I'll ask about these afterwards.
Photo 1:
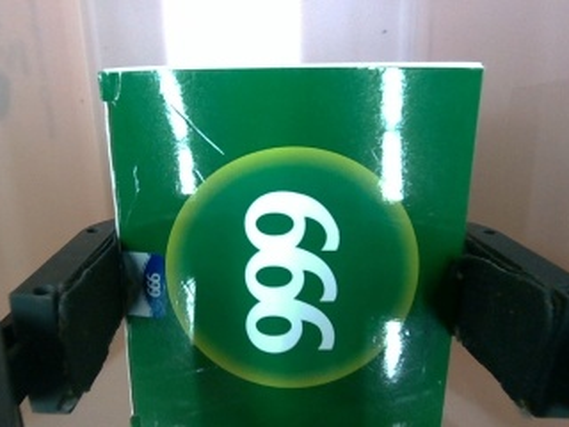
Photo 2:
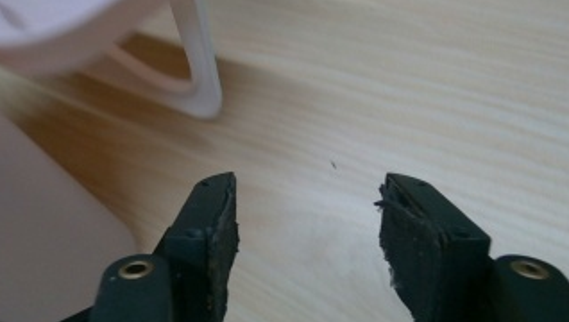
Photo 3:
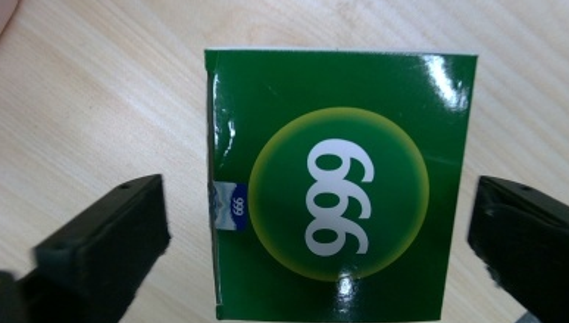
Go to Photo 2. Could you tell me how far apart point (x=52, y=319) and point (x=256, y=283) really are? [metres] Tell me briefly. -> Estimated: 0.089 m.
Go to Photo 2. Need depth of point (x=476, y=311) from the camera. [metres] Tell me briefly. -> 0.073 m.
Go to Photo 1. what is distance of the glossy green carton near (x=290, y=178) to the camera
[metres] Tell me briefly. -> That's 0.078 m.
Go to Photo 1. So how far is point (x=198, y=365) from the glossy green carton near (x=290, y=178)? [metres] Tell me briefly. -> Around 0.047 m, point to point.
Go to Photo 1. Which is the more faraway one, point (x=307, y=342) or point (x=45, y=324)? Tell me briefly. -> I think point (x=307, y=342).
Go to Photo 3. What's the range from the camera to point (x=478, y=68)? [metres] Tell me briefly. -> The depth is 0.161 m.
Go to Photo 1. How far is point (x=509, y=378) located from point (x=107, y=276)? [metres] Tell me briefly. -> The distance is about 0.080 m.
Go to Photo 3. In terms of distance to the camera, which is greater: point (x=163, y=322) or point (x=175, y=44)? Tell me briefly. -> It would be point (x=163, y=322).
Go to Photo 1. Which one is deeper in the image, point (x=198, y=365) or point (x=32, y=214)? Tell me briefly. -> The more distant is point (x=32, y=214).
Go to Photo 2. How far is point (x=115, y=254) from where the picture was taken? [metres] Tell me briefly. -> The camera is 0.180 m from point (x=115, y=254).
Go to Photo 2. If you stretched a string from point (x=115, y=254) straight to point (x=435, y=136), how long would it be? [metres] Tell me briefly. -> About 0.179 m apart.
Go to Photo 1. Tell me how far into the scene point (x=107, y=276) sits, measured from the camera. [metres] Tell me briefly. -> Roughly 0.077 m from the viewpoint.
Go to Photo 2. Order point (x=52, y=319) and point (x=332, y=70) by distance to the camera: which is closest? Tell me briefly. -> Point (x=52, y=319), it seems.
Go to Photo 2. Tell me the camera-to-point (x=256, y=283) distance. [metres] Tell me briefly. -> Estimated at 0.188 m.
